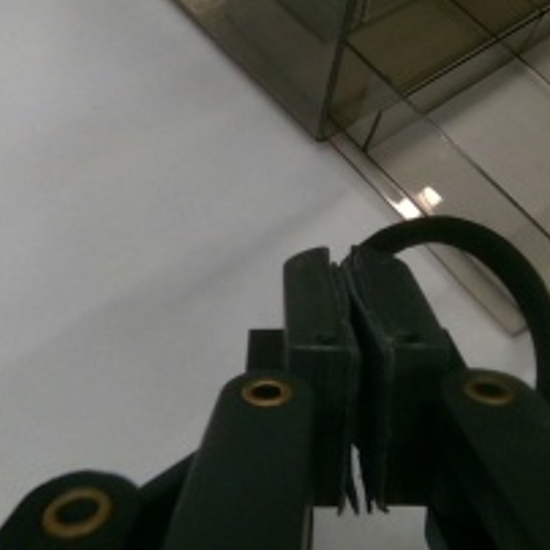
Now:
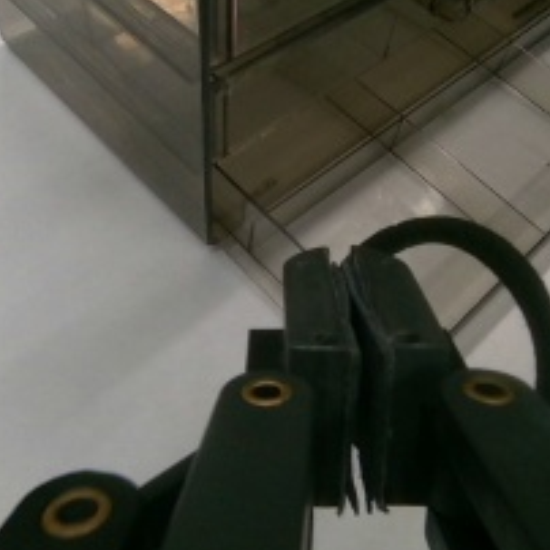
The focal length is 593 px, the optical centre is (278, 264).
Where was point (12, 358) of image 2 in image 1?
[94, 251]
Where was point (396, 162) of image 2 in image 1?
[523, 70]
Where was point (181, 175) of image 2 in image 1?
[300, 51]
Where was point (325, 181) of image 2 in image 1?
[445, 84]
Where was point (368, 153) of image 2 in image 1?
[493, 58]
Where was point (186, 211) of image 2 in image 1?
[292, 102]
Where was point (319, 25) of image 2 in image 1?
out of view
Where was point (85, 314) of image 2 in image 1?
[177, 209]
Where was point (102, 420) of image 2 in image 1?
[198, 328]
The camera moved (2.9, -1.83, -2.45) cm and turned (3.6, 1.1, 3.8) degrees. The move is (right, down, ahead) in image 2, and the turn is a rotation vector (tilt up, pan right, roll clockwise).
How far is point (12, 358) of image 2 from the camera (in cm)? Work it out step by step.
Same point in image 1: (94, 251)
Lens distortion: small
Corrected for the turn = (94, 251) rotated by (-3.6, -1.1, -3.8) degrees = (82, 301)
Parallax in x = 82 − 12 = 70 px
Pixels from centre = 82 − 278 = -196 px
Depth = (focal length × move right − pixels from centre × move ahead) / parallax = (593 × 2.9 − (-196) × (-2.45)) / 70 = (1719.7 − 480.2) / 70 = 1239.5 / 70 = 17.7 cm
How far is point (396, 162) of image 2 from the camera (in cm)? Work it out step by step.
Same point in image 1: (523, 70)
Lens distortion: small
Corrected for the turn = (523, 70) rotated by (-3.6, -1.1, -3.8) degrees = (494, 97)
Parallax in x = 494 − 396 = 98 px
Pixels from centre = 494 − 278 = 216 px
Depth = (focal length × move right − pixels from centre × move ahead) / parallax = (593 × 2.9 − 216 × (-2.45)) / 98 = (1719.7 − (-529.2)) / 98 = 2248.9 / 98 = 22.9 cm
